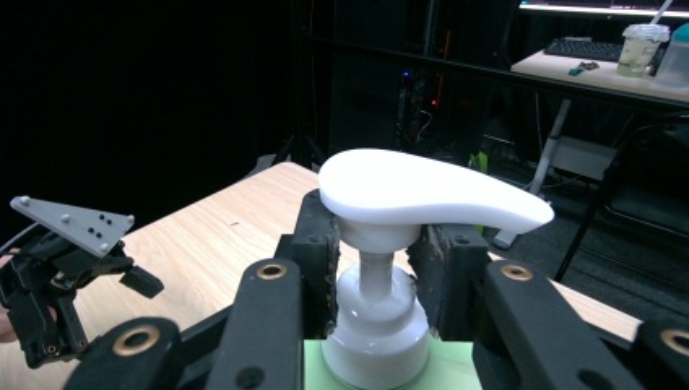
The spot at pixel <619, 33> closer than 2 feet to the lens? no
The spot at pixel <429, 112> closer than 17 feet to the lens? yes
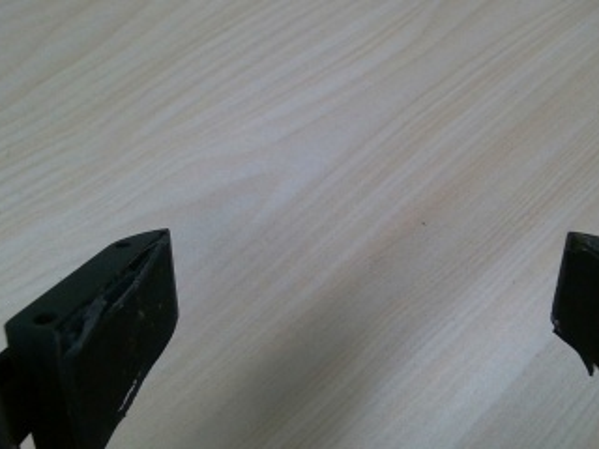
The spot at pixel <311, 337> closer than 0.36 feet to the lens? no
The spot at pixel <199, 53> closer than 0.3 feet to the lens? no
